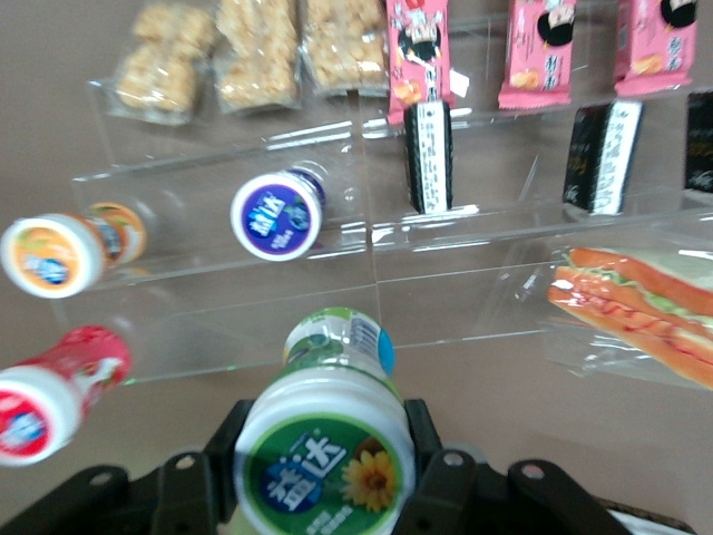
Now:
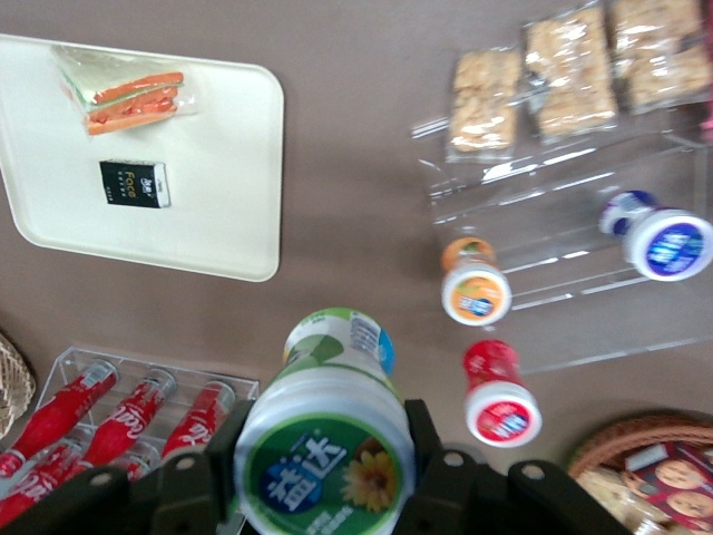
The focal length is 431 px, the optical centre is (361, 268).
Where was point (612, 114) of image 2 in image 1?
[284, 86]
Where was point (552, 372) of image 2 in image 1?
hidden
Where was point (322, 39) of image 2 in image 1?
out of view
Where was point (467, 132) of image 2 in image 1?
[132, 82]
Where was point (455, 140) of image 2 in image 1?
[118, 90]
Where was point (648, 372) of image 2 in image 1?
hidden
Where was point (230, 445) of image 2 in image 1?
on the gripper
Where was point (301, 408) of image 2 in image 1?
moved
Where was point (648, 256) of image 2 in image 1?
[249, 225]
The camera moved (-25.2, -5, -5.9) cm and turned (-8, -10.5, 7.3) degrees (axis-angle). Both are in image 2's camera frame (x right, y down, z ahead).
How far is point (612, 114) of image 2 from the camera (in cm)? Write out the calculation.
In image 1: (284, 86)
Lens distortion: small
Corrected for the turn = (284, 86) rotated by (8, 10.5, -7.3) degrees = (334, 22)
Disparity in x = 334 − 612 = -278 px
Pixels from centre = 334 − 361 = -27 px
Depth = (focal length × move right − pixels from centre × move ahead) / disparity = (431 × (-25.2) − (-27) × (-5.9)) / (-278) = (-10861.2 − 159.3) / (-278) = -11020.5 / (-278) = 39.6 cm
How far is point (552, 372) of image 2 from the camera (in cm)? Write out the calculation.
In image 1: hidden, so can't triangulate
Estimated depth ≈ 58.4 cm
